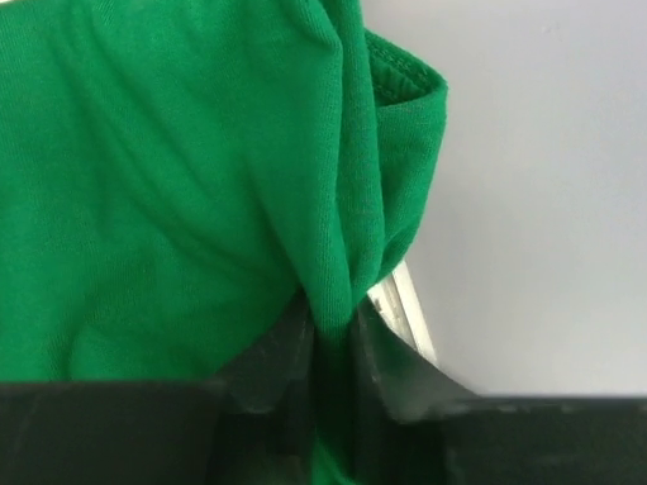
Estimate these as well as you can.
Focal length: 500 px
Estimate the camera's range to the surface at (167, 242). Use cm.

Approximately 14.4cm

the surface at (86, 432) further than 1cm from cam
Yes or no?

Yes

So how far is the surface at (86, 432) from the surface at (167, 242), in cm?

Approximately 11.6cm

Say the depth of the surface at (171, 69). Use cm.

Approximately 13.1cm

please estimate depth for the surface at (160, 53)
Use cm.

Approximately 13.0cm

